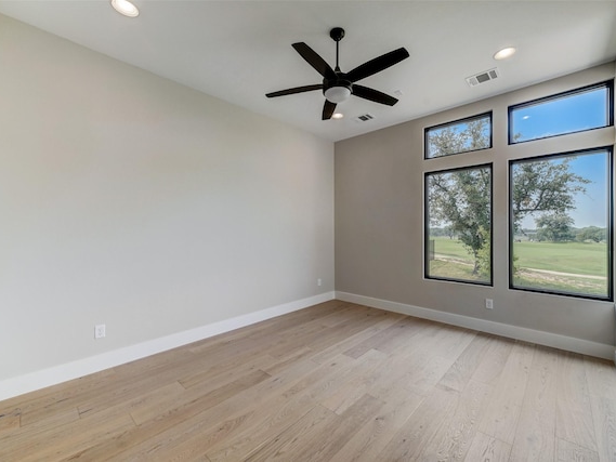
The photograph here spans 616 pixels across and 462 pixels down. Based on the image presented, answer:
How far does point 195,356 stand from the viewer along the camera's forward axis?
291 centimetres

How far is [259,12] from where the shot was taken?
212 centimetres

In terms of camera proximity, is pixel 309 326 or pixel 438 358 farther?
pixel 309 326

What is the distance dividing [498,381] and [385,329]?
142 cm

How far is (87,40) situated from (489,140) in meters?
4.58

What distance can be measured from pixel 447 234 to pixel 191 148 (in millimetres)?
3716

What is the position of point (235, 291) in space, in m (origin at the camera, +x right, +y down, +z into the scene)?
(-1.00, 0.84, 3.71)

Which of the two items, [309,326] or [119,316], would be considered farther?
[309,326]

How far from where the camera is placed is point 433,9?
6.71 ft

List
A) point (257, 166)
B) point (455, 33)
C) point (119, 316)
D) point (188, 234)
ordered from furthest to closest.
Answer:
point (257, 166) → point (188, 234) → point (119, 316) → point (455, 33)

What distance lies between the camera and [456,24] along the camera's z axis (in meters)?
2.19

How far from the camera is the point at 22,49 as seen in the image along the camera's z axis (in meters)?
2.29

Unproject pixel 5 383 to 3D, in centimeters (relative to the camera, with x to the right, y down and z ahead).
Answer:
(-245, 124, 222)

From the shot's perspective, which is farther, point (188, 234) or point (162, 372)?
point (188, 234)

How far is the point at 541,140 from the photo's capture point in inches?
119

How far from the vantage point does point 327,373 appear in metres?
2.53

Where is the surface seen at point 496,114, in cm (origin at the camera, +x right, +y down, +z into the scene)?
(243, -150, 333)

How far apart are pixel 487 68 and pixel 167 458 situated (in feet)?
14.2

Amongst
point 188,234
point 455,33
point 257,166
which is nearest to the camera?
point 455,33

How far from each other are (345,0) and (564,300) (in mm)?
3727

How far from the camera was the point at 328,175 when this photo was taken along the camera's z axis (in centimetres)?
515

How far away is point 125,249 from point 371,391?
2.78 metres

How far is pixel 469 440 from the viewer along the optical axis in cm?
170
